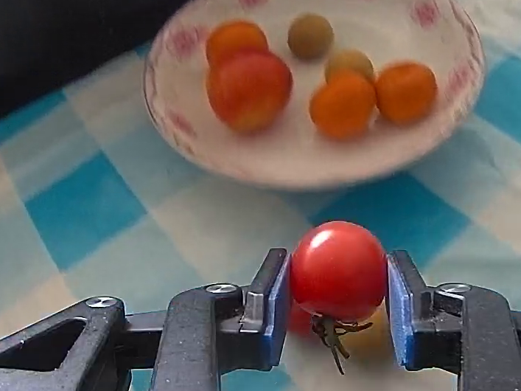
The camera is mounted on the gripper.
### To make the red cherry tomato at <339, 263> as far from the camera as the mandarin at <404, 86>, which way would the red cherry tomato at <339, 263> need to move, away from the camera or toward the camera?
Away from the camera

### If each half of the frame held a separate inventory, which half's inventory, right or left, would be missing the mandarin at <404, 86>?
Left

